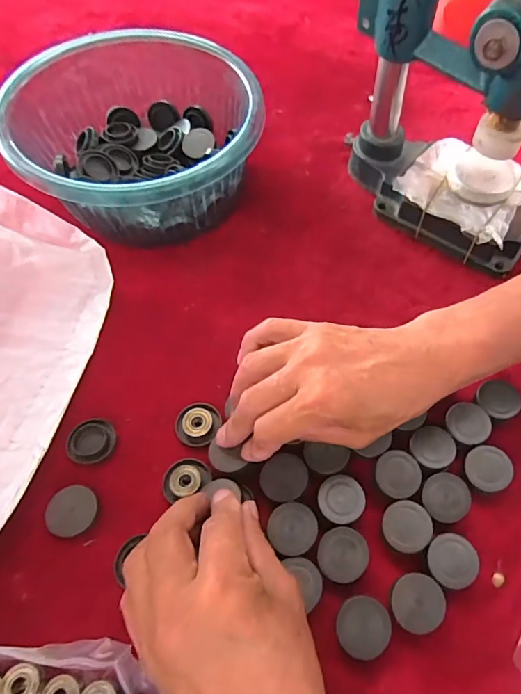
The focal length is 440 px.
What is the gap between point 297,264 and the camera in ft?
1.36

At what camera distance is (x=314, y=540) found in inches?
11.12

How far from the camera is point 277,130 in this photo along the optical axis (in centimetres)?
50.4

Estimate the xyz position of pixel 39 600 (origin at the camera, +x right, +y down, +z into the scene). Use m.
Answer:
(-0.136, 0.160, 0.293)

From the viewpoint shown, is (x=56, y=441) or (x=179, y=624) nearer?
(x=179, y=624)

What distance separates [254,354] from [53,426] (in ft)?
0.53

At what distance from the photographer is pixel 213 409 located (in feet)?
1.12

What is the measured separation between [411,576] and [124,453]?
218 millimetres

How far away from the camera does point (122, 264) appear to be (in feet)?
1.34

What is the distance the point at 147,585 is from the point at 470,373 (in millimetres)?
218

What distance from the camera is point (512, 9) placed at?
0.27 m

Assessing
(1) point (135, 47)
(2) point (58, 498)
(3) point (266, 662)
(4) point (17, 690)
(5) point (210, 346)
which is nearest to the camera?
(3) point (266, 662)

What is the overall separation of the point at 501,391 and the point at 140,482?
0.28 metres

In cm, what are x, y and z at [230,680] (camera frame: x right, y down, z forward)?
(-1.2, 14.8, 19.5)

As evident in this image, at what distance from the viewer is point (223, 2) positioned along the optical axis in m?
0.64

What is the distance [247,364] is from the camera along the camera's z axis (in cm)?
29.3

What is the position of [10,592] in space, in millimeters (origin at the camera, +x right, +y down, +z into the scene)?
(-153, 154, 294)

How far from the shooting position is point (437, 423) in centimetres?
31.3

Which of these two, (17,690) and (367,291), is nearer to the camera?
(17,690)

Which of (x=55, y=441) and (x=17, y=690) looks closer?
(x=17, y=690)

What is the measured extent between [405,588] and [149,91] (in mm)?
511

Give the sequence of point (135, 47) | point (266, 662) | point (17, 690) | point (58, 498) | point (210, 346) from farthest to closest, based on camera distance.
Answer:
point (135, 47)
point (210, 346)
point (58, 498)
point (17, 690)
point (266, 662)

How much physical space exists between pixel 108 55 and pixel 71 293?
0.757 feet
